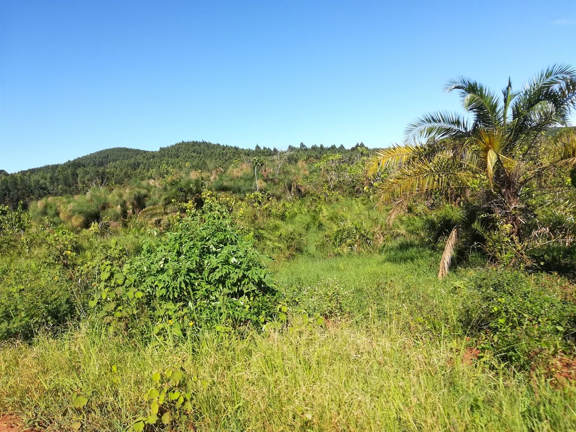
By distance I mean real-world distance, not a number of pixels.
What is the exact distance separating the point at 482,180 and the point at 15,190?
3347cm

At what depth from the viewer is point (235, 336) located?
4.16 metres

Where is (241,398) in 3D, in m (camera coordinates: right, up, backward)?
(-0.39, -1.56, -3.13)

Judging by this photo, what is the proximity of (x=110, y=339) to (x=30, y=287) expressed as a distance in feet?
8.63

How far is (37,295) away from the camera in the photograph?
218 inches

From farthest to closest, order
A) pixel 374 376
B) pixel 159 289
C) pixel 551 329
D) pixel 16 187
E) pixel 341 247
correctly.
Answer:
1. pixel 16 187
2. pixel 341 247
3. pixel 159 289
4. pixel 551 329
5. pixel 374 376

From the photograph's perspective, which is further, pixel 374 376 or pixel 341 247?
pixel 341 247

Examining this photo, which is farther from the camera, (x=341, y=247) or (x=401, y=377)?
(x=341, y=247)

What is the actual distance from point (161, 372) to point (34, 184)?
121 feet

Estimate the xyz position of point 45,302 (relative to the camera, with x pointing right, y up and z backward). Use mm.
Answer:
(-3607, -1286, -5445)

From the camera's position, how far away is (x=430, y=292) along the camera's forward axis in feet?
21.1

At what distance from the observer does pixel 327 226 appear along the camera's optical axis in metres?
14.3

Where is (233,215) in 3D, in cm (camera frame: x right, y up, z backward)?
(-214, 2, -1427)

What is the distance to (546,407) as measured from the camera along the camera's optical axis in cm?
278

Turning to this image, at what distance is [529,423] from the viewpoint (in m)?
2.62

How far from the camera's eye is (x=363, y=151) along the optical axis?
94.8 ft

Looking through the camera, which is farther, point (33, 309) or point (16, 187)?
point (16, 187)

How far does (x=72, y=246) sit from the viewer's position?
12.3 metres

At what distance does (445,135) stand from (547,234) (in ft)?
10.7

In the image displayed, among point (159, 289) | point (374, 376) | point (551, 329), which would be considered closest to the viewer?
point (374, 376)

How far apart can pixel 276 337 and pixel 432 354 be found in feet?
5.09

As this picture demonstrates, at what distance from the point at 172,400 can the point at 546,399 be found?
10.1ft

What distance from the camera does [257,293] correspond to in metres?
4.95
